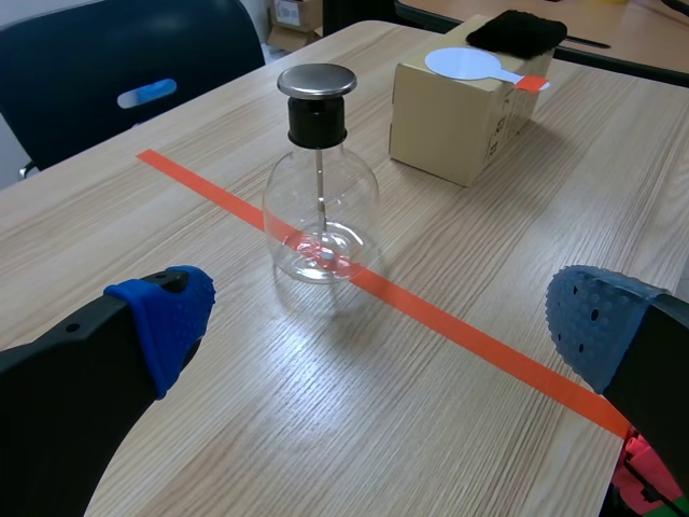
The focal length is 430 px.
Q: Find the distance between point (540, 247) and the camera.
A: Approximately 372 mm
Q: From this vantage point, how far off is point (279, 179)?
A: Approximately 300 mm
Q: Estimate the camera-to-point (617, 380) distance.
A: Approximately 88 mm
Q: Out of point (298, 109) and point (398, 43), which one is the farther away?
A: Point (398, 43)
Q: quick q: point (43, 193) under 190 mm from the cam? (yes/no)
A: No
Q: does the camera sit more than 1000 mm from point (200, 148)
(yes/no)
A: No
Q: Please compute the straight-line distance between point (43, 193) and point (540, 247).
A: Approximately 498 mm
